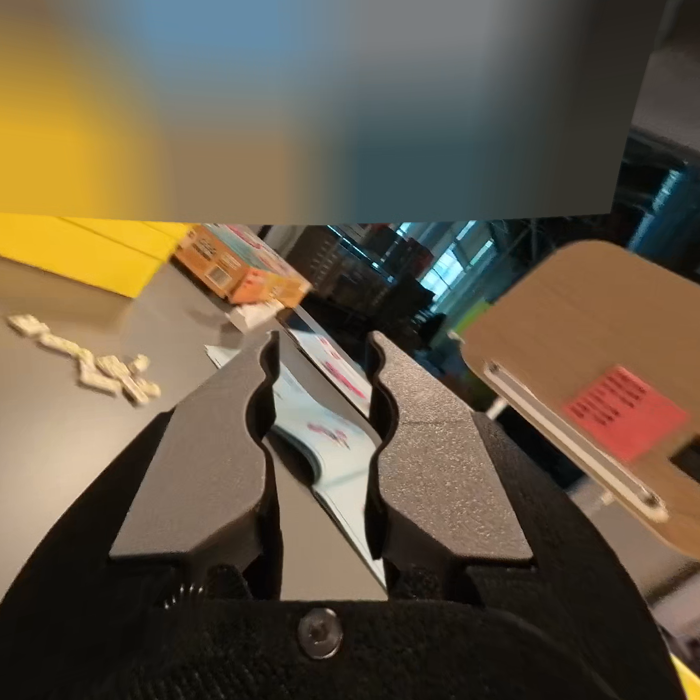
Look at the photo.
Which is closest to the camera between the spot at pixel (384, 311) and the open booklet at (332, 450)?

The open booklet at (332, 450)

